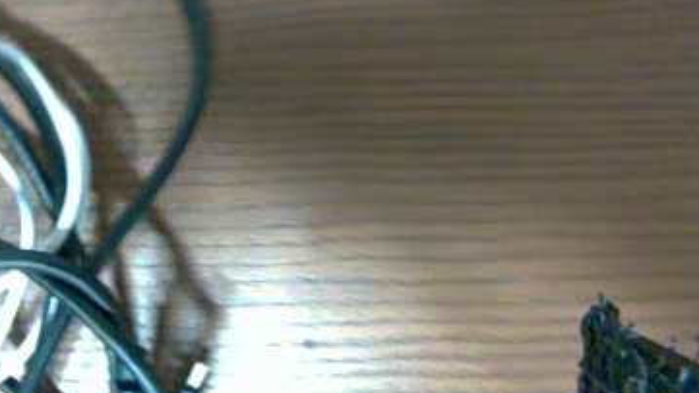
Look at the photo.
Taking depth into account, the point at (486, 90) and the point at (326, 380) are 8.9 cm apart.
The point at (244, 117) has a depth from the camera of 16.6 cm.
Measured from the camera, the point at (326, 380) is 17.2 cm away.
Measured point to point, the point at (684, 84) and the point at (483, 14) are 5.6 cm apart.
